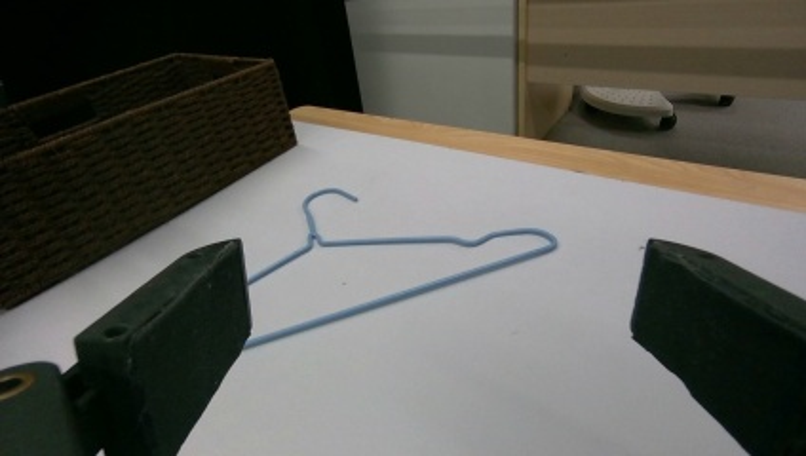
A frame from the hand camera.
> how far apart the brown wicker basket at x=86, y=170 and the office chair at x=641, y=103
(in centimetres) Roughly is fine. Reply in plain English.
Straight line: 179 centimeters.
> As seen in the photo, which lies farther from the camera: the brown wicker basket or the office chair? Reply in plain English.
The office chair is deeper.
